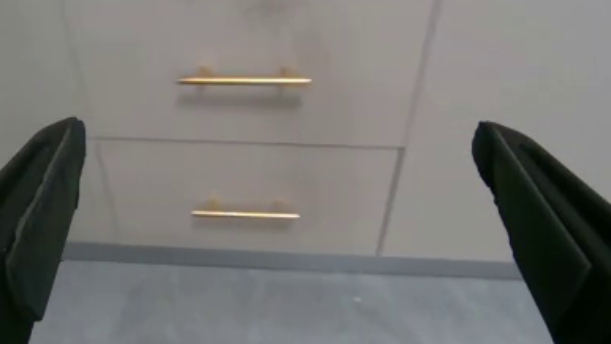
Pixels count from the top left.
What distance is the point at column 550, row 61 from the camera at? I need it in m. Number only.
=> 0.618
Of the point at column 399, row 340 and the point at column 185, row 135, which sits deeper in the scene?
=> point at column 399, row 340
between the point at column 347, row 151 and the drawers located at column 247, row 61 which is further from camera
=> point at column 347, row 151
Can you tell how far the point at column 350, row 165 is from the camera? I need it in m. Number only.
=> 0.723
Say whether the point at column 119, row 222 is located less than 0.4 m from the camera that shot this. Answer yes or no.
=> no
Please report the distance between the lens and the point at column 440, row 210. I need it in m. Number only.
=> 0.793
